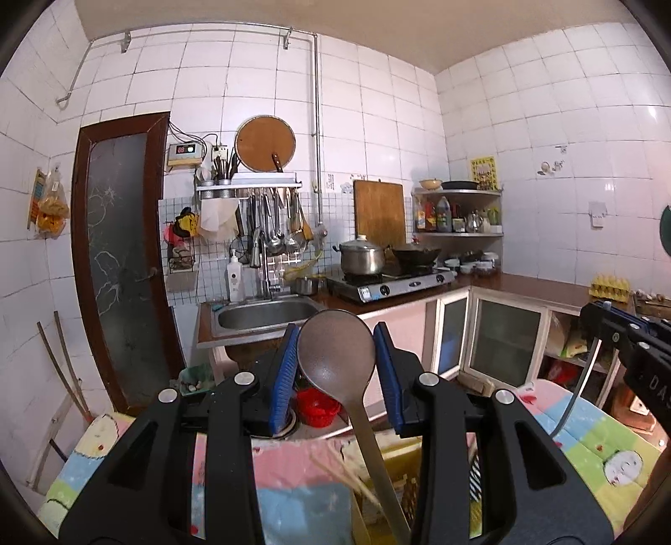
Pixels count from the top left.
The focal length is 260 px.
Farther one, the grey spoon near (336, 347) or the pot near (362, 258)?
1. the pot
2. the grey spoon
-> 1. the pot
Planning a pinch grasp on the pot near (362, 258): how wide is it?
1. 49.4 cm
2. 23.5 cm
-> 2. 23.5 cm
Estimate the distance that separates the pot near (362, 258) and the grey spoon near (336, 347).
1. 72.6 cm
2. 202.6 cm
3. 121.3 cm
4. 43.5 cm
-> 3. 121.3 cm
